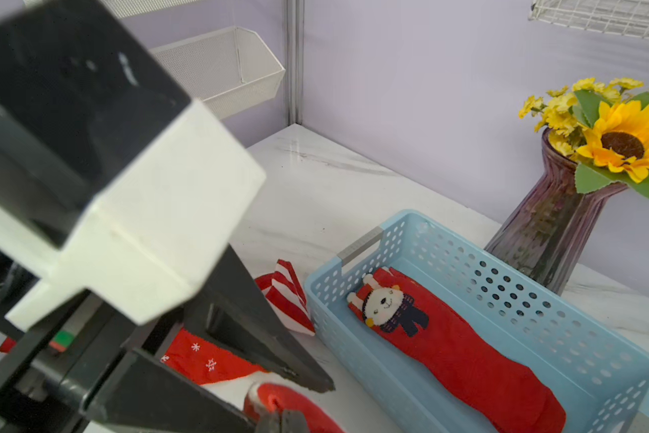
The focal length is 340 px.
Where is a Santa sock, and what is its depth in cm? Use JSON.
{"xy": [403, 312], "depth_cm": 44.0}
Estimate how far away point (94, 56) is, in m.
0.062
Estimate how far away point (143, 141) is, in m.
0.063
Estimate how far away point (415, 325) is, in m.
0.432
